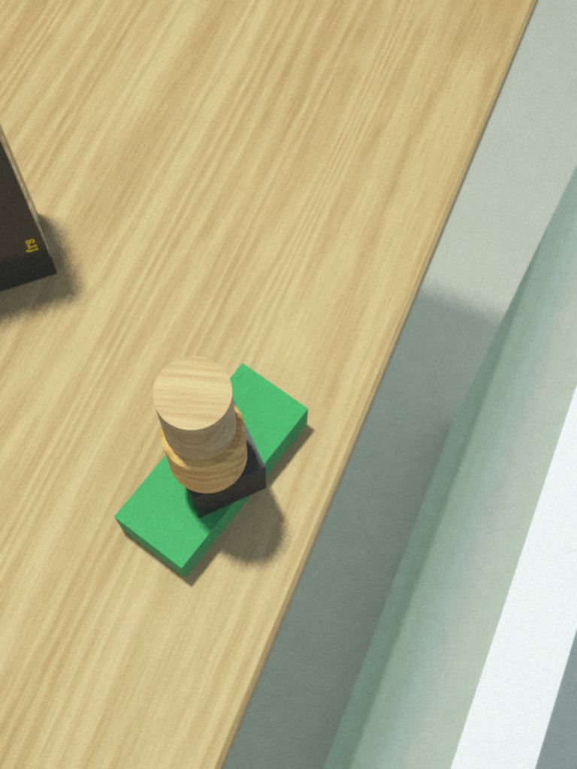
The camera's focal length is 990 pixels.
depth reading for the point at (222, 149): 50.2 cm.
distance between the point at (357, 555) and the cylinder at pixel (195, 407): 88.3 cm.
3D distance between the point at (222, 149) and the point at (184, 514): 19.6 cm.
nearer the camera, the cylinder at pixel (195, 407) or the point at (13, 282): The cylinder at pixel (195, 407).
the point at (13, 282) → the point at (279, 428) length: 14.8 cm.
